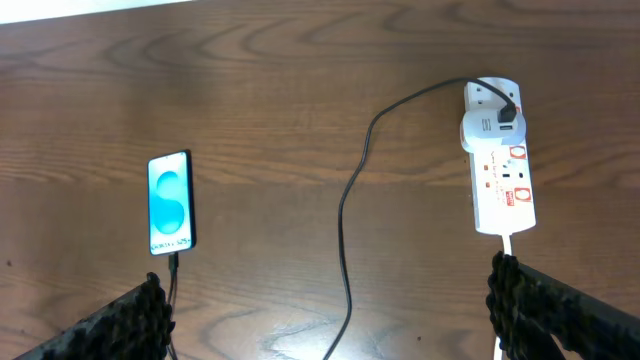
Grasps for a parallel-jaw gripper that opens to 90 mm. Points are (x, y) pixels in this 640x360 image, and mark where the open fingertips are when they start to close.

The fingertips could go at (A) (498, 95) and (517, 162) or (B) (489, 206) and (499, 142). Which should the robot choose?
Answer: A

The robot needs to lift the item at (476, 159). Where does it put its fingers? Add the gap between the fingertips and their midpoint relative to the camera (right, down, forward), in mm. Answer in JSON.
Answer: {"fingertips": [[462, 189], [535, 177]], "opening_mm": 90, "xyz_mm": [235, 6, 417]}

